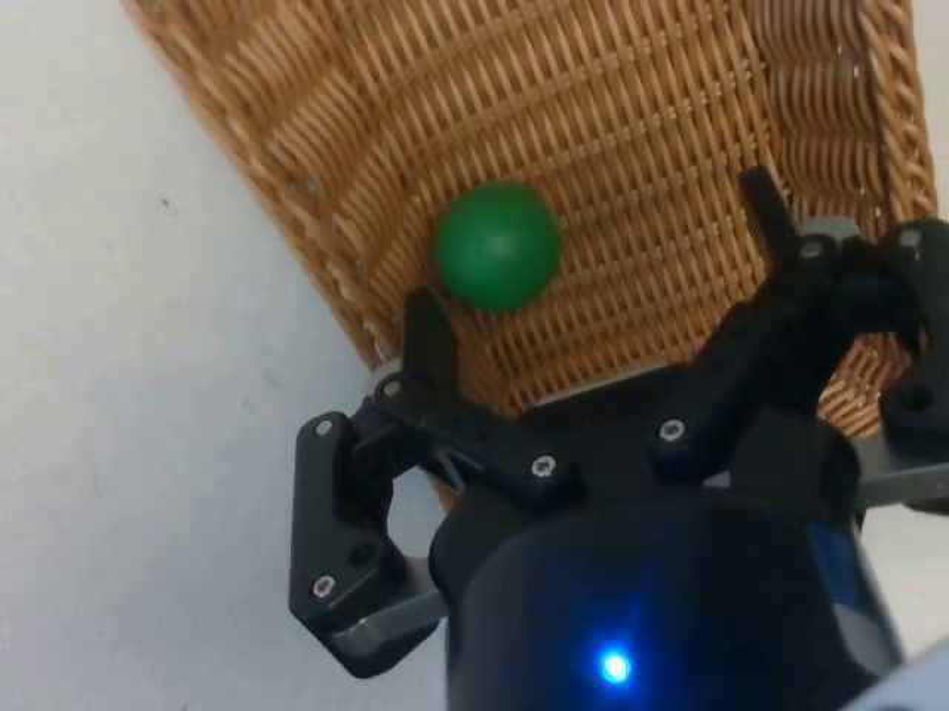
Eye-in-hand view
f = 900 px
Operator: Quick one: is the ball under 1.1 inches wide? Answer in JSON.
Robot: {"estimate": false}
Operator: I'd like the distance from the camera to the weave. (Unit: inches) A rough figure will do. Answer in JSON.
Robot: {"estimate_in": 13}
Operator: Say the depth of the ball. (Unit: inches) A rough figure will do. Answer in JSON.
Robot: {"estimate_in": 12}
